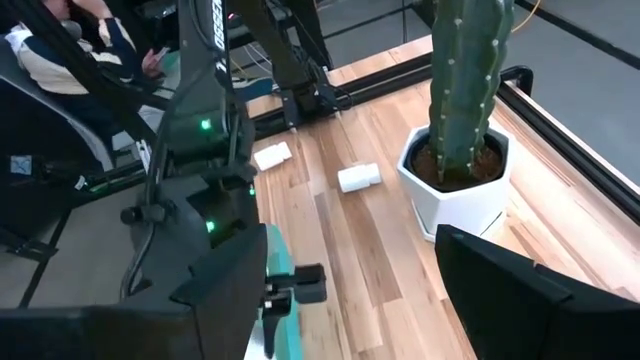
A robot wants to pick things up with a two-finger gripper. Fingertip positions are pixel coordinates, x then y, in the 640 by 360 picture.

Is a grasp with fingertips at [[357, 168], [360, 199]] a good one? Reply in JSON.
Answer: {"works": true}

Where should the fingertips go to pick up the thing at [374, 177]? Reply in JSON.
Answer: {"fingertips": [[339, 192], [385, 177]]}

